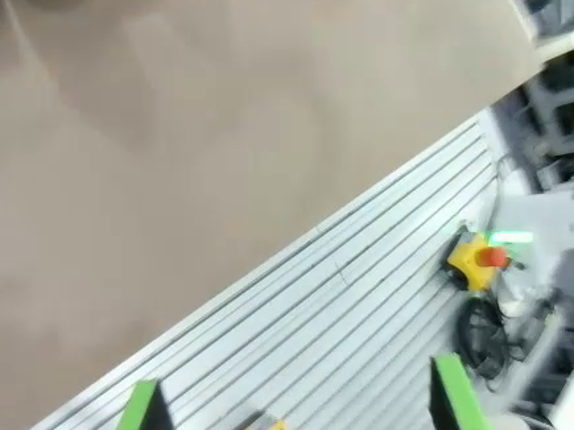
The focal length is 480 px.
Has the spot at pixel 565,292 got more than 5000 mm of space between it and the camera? No
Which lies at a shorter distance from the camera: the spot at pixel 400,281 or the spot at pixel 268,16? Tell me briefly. Should be the spot at pixel 268,16.
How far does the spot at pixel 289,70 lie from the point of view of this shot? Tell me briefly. Maybe 524 mm.
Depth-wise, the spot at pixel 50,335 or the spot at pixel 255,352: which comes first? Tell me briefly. The spot at pixel 50,335, I think.
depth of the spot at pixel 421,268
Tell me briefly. The depth is 790 mm.
